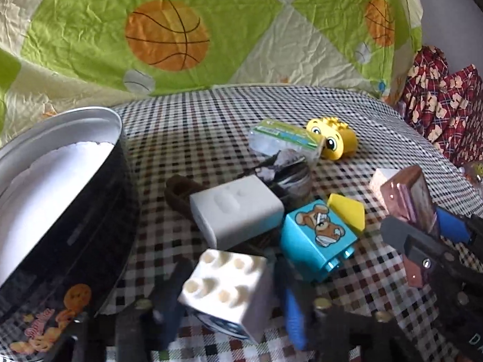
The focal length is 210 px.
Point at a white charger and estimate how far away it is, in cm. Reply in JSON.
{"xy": [235, 212], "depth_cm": 11.9}
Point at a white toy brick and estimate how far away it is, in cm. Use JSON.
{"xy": [228, 295], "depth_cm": 8.1}
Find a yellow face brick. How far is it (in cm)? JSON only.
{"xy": [332, 139], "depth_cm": 21.2}
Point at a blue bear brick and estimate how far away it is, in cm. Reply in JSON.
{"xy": [318, 236], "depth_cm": 11.5}
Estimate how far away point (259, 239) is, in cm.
13.3
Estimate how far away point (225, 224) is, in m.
0.114
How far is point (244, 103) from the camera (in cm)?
34.1
